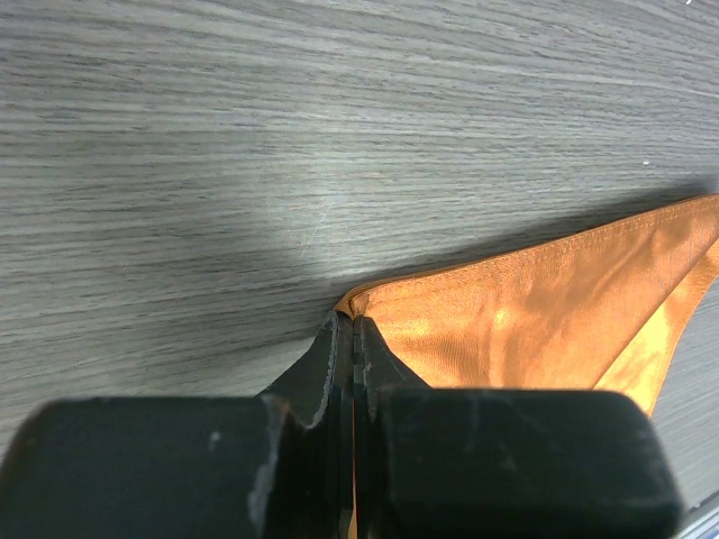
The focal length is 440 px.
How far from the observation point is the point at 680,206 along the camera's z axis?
8.89 inches

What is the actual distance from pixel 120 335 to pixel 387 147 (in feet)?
0.309

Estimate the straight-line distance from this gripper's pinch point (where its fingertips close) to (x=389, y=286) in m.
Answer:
0.020

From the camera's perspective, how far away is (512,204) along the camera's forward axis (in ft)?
0.566

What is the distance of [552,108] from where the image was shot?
6.43 inches

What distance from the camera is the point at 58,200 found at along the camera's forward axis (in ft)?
0.333

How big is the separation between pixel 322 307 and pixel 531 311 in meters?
0.105

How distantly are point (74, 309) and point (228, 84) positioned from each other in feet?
0.228

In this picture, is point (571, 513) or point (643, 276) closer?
point (571, 513)

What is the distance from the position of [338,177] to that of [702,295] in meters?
0.281

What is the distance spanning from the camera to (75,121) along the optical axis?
0.320 ft

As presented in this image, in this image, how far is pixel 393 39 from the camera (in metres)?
0.125

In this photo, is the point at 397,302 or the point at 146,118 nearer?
the point at 146,118

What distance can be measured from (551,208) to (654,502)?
0.171 meters

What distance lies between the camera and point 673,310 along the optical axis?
0.873 feet

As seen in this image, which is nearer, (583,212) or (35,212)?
(35,212)

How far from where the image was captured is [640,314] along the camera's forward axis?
0.814 feet

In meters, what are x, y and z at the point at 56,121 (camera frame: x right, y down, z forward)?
(-0.067, -0.033, 0.096)

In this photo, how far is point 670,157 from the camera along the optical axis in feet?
0.693

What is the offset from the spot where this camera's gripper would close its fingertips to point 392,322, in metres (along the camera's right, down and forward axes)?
(0.015, 0.001, 0.014)

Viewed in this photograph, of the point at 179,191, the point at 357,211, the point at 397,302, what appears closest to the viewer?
the point at 179,191

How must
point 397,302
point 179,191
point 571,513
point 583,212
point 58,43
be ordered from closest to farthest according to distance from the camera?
point 571,513 → point 58,43 → point 179,191 → point 397,302 → point 583,212

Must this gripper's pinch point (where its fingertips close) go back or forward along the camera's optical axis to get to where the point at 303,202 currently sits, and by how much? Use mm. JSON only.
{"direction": "back", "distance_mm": 19}

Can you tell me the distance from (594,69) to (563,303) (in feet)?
0.336

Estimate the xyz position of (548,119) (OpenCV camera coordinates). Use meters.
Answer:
(0.071, -0.057, 0.165)

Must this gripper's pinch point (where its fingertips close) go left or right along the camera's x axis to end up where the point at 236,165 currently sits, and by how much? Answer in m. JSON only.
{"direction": "left", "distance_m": 0.030}

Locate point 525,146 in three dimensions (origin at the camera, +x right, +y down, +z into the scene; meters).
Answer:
(0.062, -0.047, 0.164)
